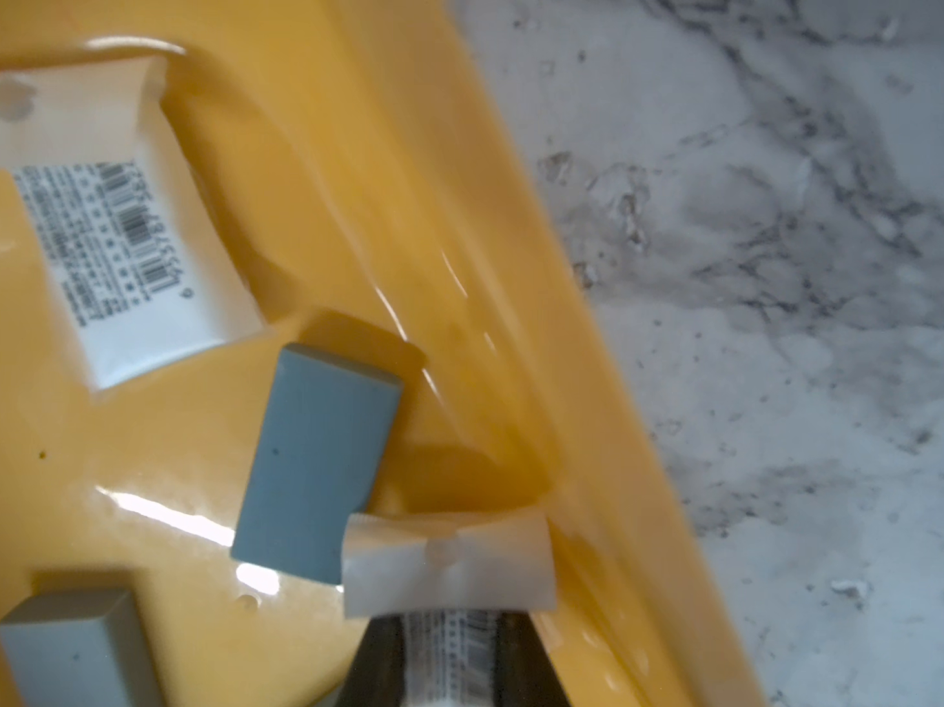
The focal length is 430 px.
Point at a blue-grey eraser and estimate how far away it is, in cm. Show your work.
Location: (333, 401)
Edge pixels: (288, 573), (344, 359)
Size in the image = sqrt((344 - 288)^2 + (573 - 359)^2) = 221 px
Actual size: about 4.2 cm
Depth = focal length * actual size / size in the image = 430 * 4.2 / 221 = 8.2 cm
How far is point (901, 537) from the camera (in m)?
0.111
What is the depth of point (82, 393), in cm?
9.1
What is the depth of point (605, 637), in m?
0.107
